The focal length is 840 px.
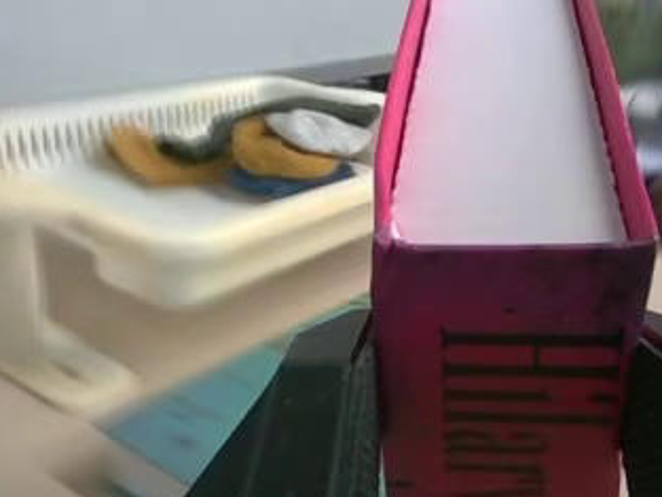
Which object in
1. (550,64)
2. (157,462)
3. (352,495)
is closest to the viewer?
(352,495)

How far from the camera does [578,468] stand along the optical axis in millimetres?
90

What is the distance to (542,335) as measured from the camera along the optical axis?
0.082 m

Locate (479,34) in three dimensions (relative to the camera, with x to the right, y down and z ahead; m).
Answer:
(0.022, -0.032, 0.125)

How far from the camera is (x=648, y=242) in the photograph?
76mm

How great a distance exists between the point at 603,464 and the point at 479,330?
23 mm

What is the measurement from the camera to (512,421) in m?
0.088

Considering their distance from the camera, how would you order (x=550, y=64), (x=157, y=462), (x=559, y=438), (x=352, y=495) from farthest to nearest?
(x=157, y=462) > (x=550, y=64) > (x=559, y=438) > (x=352, y=495)

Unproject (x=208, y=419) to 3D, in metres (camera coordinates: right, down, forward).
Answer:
(-0.057, 0.082, 0.399)

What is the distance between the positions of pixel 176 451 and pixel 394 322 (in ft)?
1.034

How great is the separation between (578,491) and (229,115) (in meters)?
0.617

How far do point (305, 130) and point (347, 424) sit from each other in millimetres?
554

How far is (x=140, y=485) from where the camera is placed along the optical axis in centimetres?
39.5

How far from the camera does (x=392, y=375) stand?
0.088 metres

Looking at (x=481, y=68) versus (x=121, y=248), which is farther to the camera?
(x=121, y=248)

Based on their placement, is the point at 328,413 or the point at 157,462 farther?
the point at 157,462

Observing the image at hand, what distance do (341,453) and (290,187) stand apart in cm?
55.3

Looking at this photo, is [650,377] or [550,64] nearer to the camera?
[650,377]

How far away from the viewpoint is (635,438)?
84 mm

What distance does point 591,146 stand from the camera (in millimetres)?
93

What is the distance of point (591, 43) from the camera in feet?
0.378

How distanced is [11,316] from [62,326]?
35 millimetres

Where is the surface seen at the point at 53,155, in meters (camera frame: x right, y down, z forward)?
(-0.206, -0.069, 0.649)
